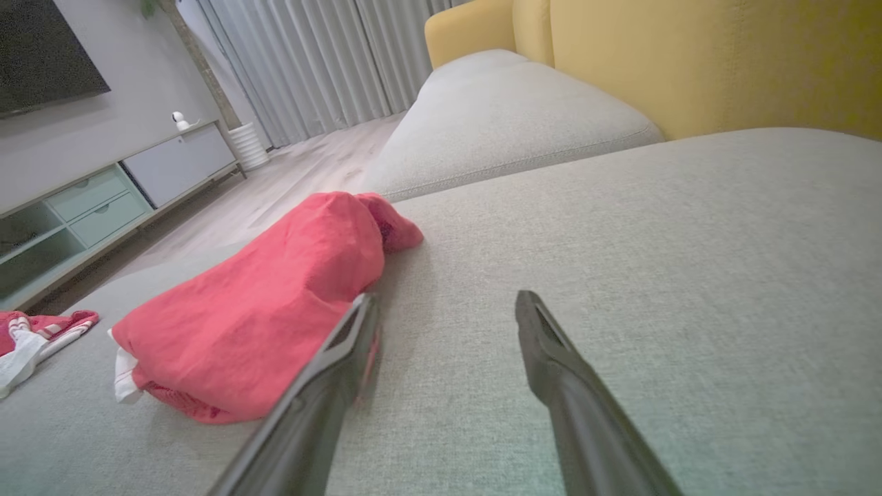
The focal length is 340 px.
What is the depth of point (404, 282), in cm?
26.0
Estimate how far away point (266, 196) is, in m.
2.184
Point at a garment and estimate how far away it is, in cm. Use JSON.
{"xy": [275, 303], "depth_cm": 17.8}
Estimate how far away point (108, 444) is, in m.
0.218
